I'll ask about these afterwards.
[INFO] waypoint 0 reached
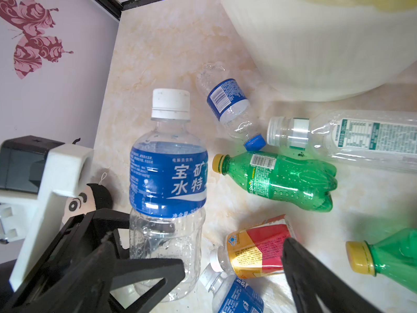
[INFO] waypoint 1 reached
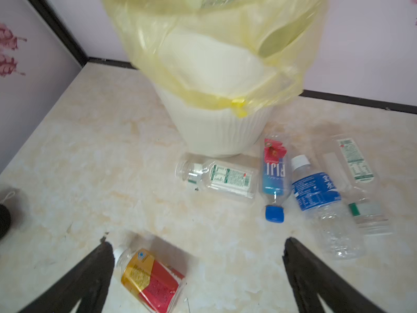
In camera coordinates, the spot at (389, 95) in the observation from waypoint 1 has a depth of 0.443 meters.
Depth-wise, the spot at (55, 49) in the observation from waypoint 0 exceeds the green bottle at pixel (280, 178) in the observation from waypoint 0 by 0.199 meters.
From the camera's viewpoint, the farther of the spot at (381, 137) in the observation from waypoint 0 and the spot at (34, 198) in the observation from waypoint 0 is the spot at (381, 137) in the observation from waypoint 0.
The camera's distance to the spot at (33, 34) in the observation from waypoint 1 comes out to 0.484 meters.
